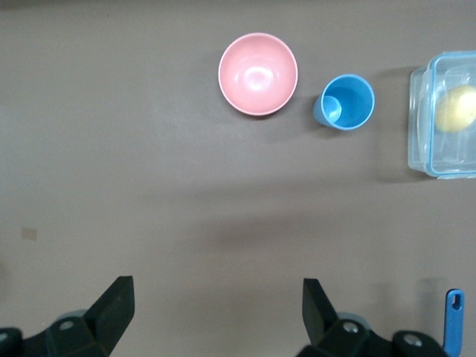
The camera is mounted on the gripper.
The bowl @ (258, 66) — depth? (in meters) Approximately 0.523 meters.
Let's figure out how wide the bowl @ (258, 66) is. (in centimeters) Approximately 13.7 centimeters.
